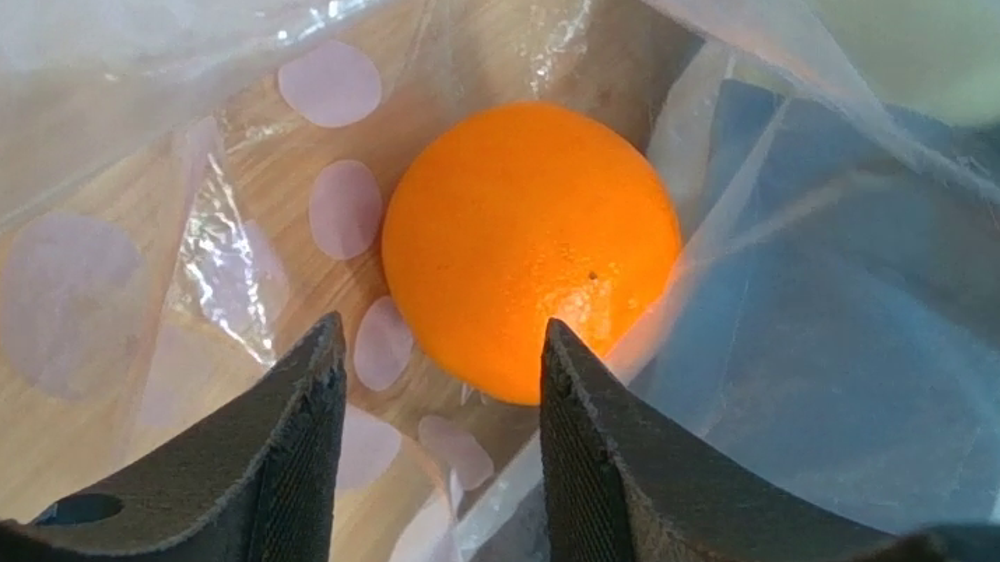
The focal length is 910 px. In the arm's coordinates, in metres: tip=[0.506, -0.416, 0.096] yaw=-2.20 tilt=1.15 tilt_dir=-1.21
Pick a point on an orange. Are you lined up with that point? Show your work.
Orange: at (532, 245)
Going straight down, the gripper lands at: (180, 304)
Gap right in the picture ≈ 0.063 m
Gap up in the picture ≈ 0.012 m
Picture right, in the arm's axes = (cos(yaw), sin(yaw)) = (cos(-2.20), sin(-2.20)) = (-0.589, -0.808)
Picture up, in the arm's axes = (-sin(yaw), cos(yaw)) = (0.808, -0.589)
Move = gap right × picture right + gap up × picture up = 0.063 × (-0.589, -0.808) + 0.012 × (0.808, -0.589) = (-0.027, -0.058) m
Target = tip + move = (0.506, -0.416) + (-0.027, -0.058) = (0.479, -0.474) m
Distance to move = √((-0.027)² + (-0.058)²) = 0.064 m
Lined up (within 0.02 m)? 0.064 ≥ 0.02, so no
